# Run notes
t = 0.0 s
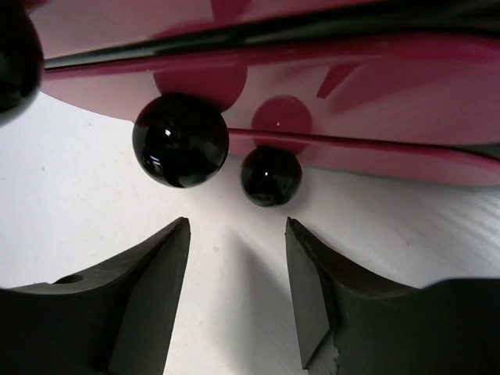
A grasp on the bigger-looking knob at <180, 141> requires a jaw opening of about 3 cm.
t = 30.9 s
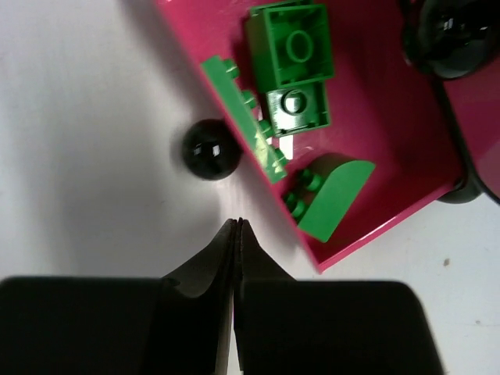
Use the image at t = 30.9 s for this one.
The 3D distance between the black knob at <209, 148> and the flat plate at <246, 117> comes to 2 cm.
